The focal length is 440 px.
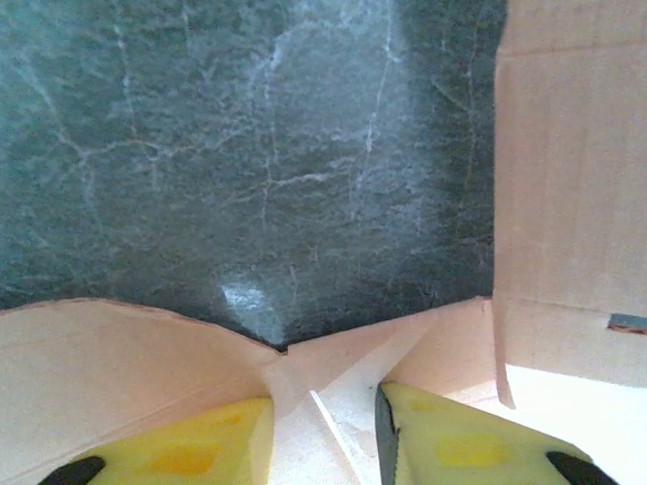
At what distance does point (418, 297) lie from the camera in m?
0.09

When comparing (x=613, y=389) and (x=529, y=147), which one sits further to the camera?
(x=613, y=389)

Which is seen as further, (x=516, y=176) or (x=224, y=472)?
(x=516, y=176)

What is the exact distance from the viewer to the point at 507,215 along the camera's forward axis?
0.09 metres

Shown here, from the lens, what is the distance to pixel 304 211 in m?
0.07

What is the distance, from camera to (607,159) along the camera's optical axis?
2.93 inches

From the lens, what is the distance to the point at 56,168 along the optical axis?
0.197 feet

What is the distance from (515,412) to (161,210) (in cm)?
9.8

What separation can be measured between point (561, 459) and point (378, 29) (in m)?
0.07

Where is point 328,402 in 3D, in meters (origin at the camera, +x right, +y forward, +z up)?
(0.001, 0.096, -0.035)

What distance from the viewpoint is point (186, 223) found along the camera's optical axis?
69 mm

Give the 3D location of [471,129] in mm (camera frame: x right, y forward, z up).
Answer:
(25, 75, 19)

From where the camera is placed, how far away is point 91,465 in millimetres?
62

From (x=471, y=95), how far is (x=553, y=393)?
0.08m

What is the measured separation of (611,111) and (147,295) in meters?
0.08

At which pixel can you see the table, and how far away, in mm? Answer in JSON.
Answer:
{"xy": [246, 297], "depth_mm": 80}

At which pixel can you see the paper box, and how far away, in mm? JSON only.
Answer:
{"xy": [573, 176], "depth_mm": 78}

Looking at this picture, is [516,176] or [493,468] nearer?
[493,468]

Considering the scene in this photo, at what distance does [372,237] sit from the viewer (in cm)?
8.1
